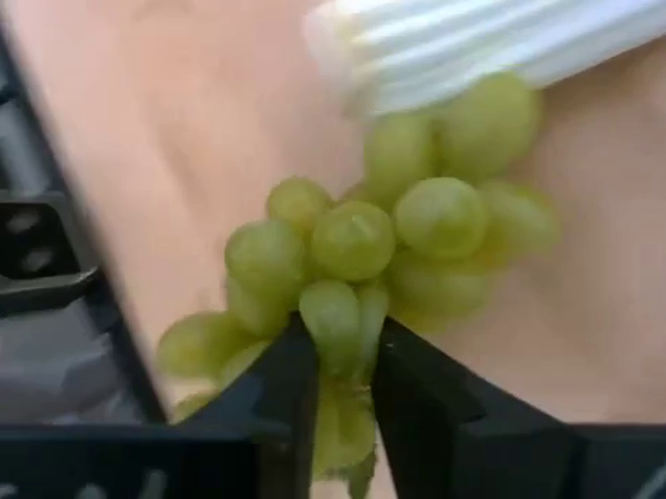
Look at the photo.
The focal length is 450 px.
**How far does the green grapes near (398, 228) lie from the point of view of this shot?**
Around 0.101 metres.

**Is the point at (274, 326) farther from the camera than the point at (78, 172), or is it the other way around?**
My answer is the point at (78, 172).

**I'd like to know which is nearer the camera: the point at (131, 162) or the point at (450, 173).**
the point at (450, 173)

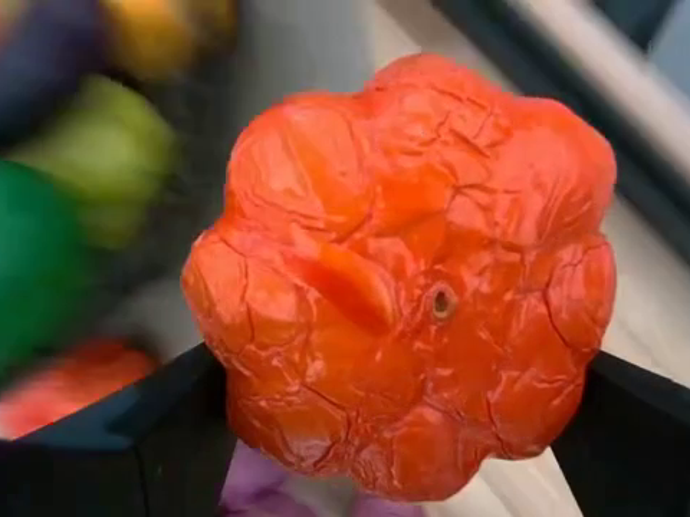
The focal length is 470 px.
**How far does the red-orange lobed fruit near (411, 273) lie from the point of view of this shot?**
Around 0.071 metres.

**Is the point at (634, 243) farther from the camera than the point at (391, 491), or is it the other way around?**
My answer is the point at (634, 243).

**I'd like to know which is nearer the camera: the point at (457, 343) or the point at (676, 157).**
the point at (457, 343)

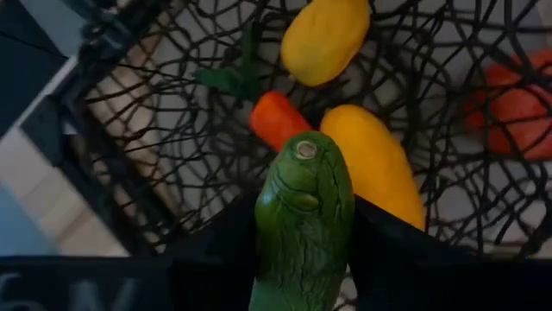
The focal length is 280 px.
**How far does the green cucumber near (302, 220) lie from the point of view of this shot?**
Around 0.079 metres.

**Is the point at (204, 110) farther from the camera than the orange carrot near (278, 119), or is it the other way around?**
My answer is the point at (204, 110).

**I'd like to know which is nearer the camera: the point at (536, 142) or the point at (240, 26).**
the point at (536, 142)

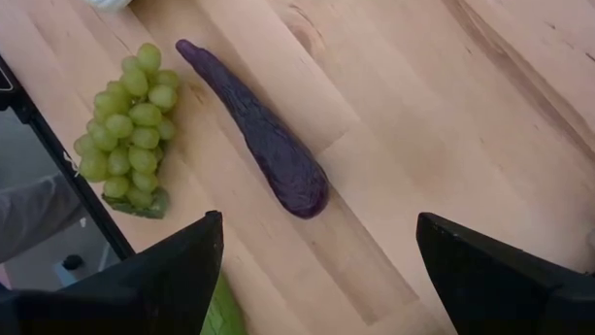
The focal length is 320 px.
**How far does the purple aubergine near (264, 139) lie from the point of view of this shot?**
Around 0.214 metres.

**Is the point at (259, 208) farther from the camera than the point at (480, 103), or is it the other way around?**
My answer is the point at (259, 208).

